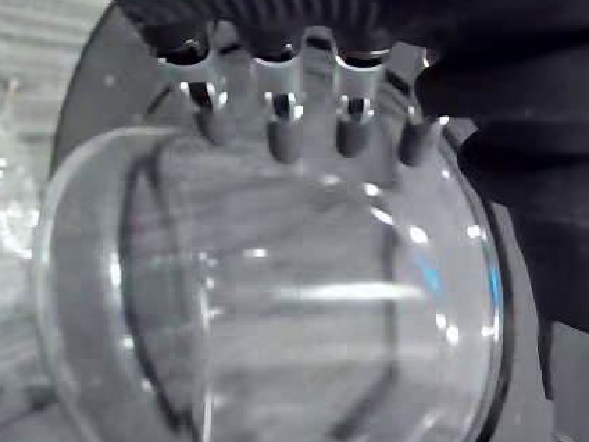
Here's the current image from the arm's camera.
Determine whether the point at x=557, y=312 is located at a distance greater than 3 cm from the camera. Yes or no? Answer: Yes.
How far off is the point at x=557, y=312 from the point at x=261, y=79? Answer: Going straight from the point at x=261, y=79 to the point at x=557, y=312 covers 11.6 cm.
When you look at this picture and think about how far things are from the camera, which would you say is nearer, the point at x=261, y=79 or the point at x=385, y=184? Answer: Of the point at x=261, y=79 and the point at x=385, y=184, the shallower in depth is the point at x=261, y=79.
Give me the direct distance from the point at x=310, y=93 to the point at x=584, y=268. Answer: A string stretched from the point at x=310, y=93 to the point at x=584, y=268 would measure 17.4 cm.
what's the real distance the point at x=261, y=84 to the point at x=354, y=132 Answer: The direct distance between the point at x=261, y=84 and the point at x=354, y=132 works out to 3.9 cm.
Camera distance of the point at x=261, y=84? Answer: The point at x=261, y=84 lies at roughly 15.2 cm from the camera.
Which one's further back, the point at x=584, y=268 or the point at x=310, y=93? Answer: For the point at x=584, y=268 versus the point at x=310, y=93, the deeper object is the point at x=310, y=93.
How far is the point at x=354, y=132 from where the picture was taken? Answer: The distance between the lens and the point at x=354, y=132 is 16.5 cm.
